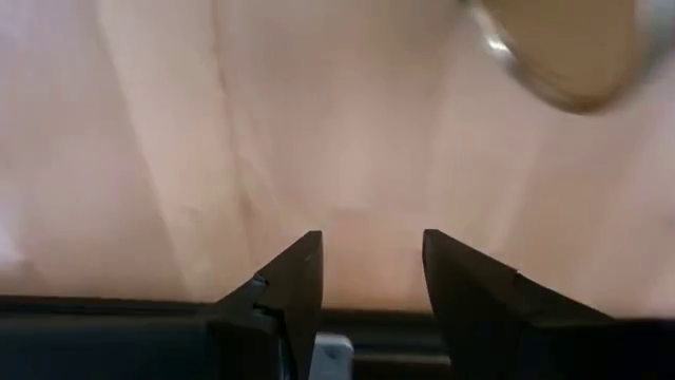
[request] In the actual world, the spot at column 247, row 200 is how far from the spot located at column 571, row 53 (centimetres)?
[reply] My estimate is 15.5cm.
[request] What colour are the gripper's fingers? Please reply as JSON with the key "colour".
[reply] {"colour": "black"}
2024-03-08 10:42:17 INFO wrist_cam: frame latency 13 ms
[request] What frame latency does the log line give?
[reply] 13 ms
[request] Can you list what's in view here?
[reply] A pair of gripper fingers, a pale surface, a blurry rounded object with a shiny rim, a dark strip along the bottom and a small pale grey piece.
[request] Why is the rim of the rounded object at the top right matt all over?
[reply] It isn't; the rim is shiny.
